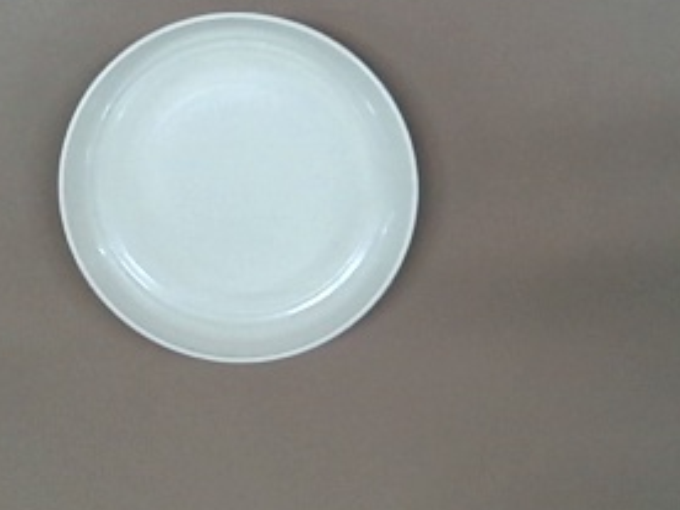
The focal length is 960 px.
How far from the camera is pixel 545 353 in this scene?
582 mm

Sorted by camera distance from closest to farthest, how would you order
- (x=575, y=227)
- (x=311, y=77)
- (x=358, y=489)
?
1. (x=311, y=77)
2. (x=575, y=227)
3. (x=358, y=489)

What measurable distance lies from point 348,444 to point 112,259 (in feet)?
0.605

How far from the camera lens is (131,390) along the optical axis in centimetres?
58.4

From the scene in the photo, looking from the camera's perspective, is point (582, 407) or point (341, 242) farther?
point (582, 407)

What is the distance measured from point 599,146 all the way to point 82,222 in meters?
0.297

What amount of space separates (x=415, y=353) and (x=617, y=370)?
122 millimetres

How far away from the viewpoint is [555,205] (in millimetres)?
556

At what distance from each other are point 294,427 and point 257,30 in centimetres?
24.2

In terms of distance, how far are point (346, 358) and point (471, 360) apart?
0.075 m

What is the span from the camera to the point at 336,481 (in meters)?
0.603

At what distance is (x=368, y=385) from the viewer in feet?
1.920

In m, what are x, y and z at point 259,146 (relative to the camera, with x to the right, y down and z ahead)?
(-0.046, -0.062, 0.537)

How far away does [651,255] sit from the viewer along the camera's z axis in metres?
0.566

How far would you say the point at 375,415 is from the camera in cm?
59.0

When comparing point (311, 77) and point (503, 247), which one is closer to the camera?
point (311, 77)

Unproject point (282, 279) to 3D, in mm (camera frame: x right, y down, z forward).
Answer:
(-34, 14, 559)

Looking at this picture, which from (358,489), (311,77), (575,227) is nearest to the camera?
(311,77)

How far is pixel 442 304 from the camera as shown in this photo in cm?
57.2

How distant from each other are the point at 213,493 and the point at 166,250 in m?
0.163

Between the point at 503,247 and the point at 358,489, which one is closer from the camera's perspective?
the point at 503,247

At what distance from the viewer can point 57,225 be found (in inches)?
21.78

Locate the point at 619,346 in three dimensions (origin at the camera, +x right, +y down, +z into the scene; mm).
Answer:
(167, 54, 581)
